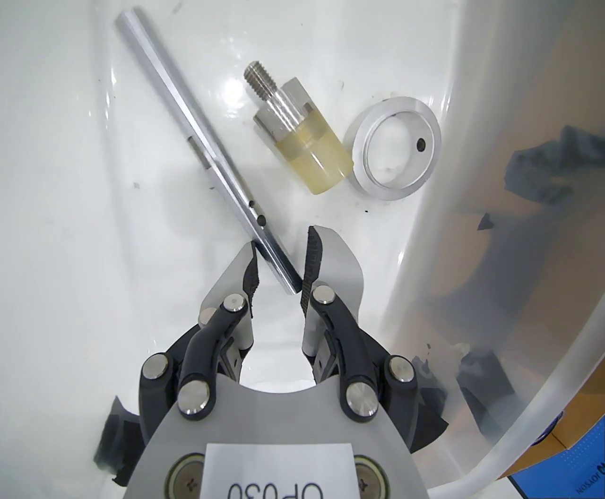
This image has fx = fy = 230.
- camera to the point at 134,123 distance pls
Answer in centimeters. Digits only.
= 10.8
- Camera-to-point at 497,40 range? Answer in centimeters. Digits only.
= 10.0
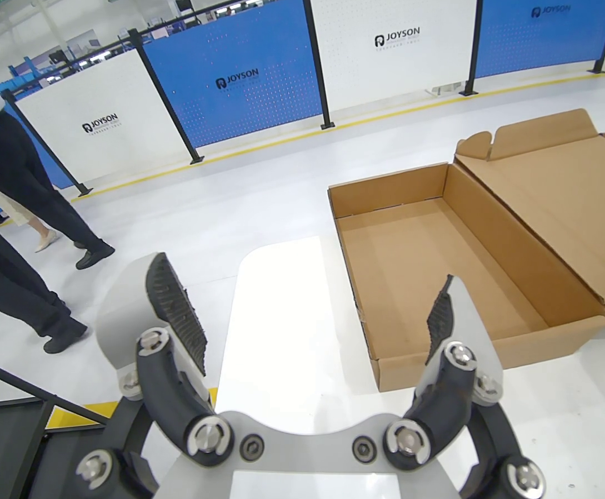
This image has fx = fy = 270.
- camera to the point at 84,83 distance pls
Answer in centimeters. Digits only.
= 224.8
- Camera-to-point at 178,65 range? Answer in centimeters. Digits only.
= 227.7
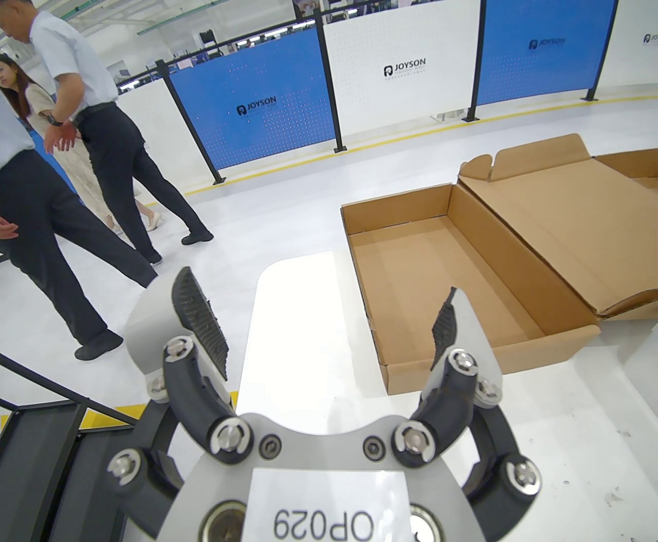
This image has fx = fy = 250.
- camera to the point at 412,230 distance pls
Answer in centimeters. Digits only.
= 46.4
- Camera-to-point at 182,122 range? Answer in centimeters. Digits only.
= 231.3
